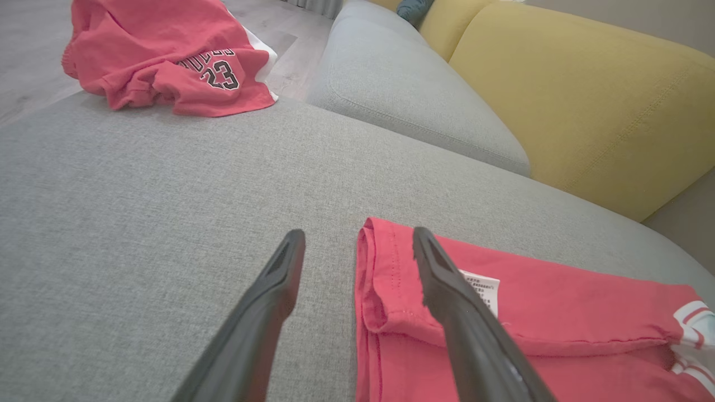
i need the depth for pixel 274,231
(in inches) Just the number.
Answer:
7.5
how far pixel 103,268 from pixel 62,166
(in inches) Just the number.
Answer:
4.0
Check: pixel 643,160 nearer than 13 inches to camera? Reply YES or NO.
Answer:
NO
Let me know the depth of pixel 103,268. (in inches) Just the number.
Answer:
5.6
